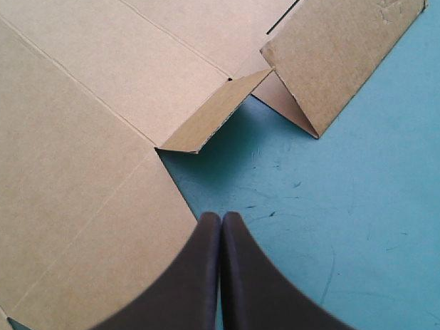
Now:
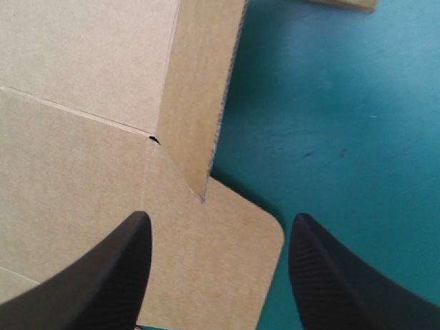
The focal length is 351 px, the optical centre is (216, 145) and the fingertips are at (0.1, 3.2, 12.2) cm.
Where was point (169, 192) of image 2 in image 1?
[141, 191]
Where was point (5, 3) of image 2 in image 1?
[115, 44]
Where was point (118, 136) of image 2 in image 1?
[133, 139]
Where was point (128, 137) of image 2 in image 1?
[139, 142]
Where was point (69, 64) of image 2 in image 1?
[131, 88]
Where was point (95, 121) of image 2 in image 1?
[124, 124]
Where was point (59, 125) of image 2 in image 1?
[95, 116]
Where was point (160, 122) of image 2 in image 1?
[170, 138]
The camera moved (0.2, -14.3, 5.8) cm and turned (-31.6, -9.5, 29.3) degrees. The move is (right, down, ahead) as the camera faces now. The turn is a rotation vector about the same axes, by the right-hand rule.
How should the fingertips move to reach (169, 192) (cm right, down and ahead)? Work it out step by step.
Match in image 1: (141, 191)
Lens distortion: small
With the camera's turn undone = (141, 191) rotated by (31.6, 9.5, -29.3) degrees = (179, 16)
Shift in y = 16 - 192 = -176 px
Pixels from centre = 16 - 145 = -129 px
Depth = (focal length * move down - pixels from centre * move ahead) / shift = (351 * (-14.3) - (-129) * 5.8) / (-176) = (-5019.3 - (-748.2)) / (-176) = -4271.1 / (-176) = 24.3 cm
Right of the camera = (x - centre x) * depth / focal length = (169 - 216) * 24.3 / 351 = -3.3 cm
Down from the camera = (y - centre y) * depth / focal length = (192 - 145) * 24.3 / 351 = 3.3 cm
Offset = (right, down, depth) - fingertips = (-3.3, 3.3, 24.3) - (0.1, 3.2, 12.2) = (-3.4, 0.1, 12.1) cm
Would the fingertips close on that exact spot? no
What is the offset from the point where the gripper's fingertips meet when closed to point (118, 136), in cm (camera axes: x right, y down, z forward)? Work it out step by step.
Match in image 1: (133, 139)
Lens distortion: small
With the camera's turn undone = (133, 139) rotated by (31.6, 9.5, -29.3) degrees = (139, -31)
Shift in y = -31 - 136 = -167 px
Pixels from centre = -31 - 145 = -176 px
Depth = (focal length * move down - pixels from centre * move ahead) / shift = (351 * (-14.3) - (-176) * 5.8) / (-167) = (-5019.3 - (-1020.8)) / (-167) = -3998.5 / (-167) = 23.9 cm
Right of the camera = (x - centre x) * depth / focal length = (118 - 216) * 23.9 / 351 = -6.7 cm
Down from the camera = (y - centre y) * depth / focal length = (136 - 145) * 23.9 / 351 = -0.6 cm
Offset = (right, down, depth) - fingertips = (-6.7, -0.6, 23.9) - (0.1, 3.2, 12.2) = (-6.8, -3.8, 11.7) cm
Would the fingertips close on that exact spot? no
